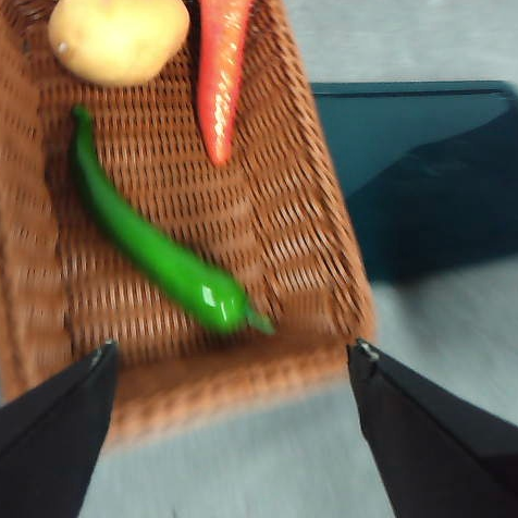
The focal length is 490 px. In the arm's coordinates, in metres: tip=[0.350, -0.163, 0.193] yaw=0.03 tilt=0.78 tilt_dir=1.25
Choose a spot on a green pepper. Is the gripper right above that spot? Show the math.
Green pepper: pixel (209, 294)
Spot straight below the gripper: (159, 395)
Gap right in the image ≈ 0.028 m
Gap up in the image ≈ 0.056 m
Image right, in the arm's axes = (cos(yaw), sin(yaw)) = (cos(0.03), sin(0.03)) = (1.000, 0.030)
Image up, in the arm's axes = (-sin(yaw), cos(yaw)) = (-0.030, 1.000)
Move = gap right × image right + gap up × image up = 0.028 × (1.000, 0.030) + 0.056 × (-0.030, 1.000) = (0.026, 0.057) m
Goal = tip + move = (0.350, -0.163) + (0.026, 0.057) = (0.376, -0.106) m
Distance to move = √(0.026² + 0.057²) = 0.063 m
Lined up (within 0.02 m)? 0.063 ≥ 0.02, so no
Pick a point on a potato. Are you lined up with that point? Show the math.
Potato: pixel (112, 39)
Spot straight below the gripper: (159, 395)
Gap right in the image ≈ -0.038 m
Gap up in the image ≈ 0.193 m
Image right, in the arm's axes = (cos(yaw), sin(yaw)) = (cos(0.03), sin(0.03)) = (1.000, 0.030)
Image up, in the arm's axes = (-sin(yaw), cos(yaw)) = (-0.030, 1.000)
Move = gap right × image right + gap up × image up = -0.038 × (1.000, 0.030) + 0.193 × (-0.030, 1.000) = (-0.044, 0.192) m
Goal = tip + move = (0.350, -0.163) + (-0.044, 0.192) = (0.306, 0.029) m
Distance to move = √((-0.044)² + 0.192²) = 0.197 m
Lined up (within 0.02 m)? 0.197 ≥ 0.02, so no
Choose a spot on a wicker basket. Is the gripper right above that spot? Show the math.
Wicker basket: pixel (264, 216)
Spot straight below the gripper: (159, 395)
Gap right in the image ≈ 0.071 m
Gap up in the image ≈ 0.121 m
Image right, in the arm's axes = (cos(yaw), sin(yaw)) = (cos(0.03), sin(0.03)) = (1.000, 0.030)
Image up, in the arm's axes = (-sin(yaw), cos(yaw)) = (-0.030, 1.000)
Move = gap right × image right + gap up × image up = 0.071 × (1.000, 0.030) + 0.121 × (-0.030, 1.000) = (0.067, 0.123) m
Goal = tip + move = (0.350, -0.163) + (0.067, 0.123) = (0.417, -0.040) m
Distance to move = √(0.067² + 0.123²) = 0.140 m
Lined up (within 0.02 m)? 0.140 ≥ 0.02, so no
